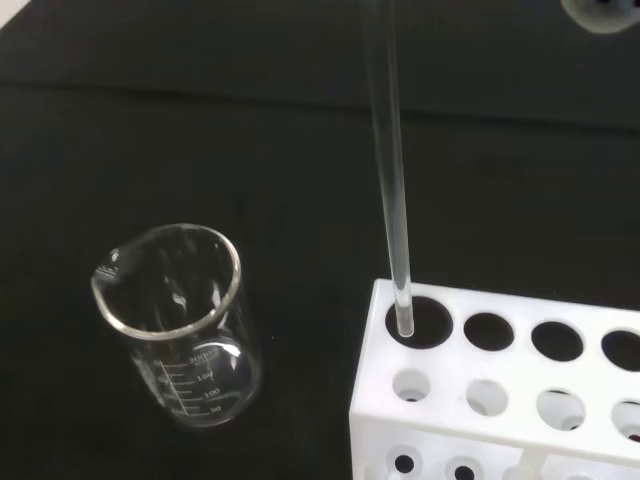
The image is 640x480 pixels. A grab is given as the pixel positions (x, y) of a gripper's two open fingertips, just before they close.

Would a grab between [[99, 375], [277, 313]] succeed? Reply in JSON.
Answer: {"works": true}

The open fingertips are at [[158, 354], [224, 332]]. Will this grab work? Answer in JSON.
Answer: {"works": false, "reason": "too_narrow"}

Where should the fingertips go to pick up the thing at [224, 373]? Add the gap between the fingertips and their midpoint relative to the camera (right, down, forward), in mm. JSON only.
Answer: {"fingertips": [[93, 347], [264, 277]], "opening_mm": 90, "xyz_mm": [-72, 36, 312]}

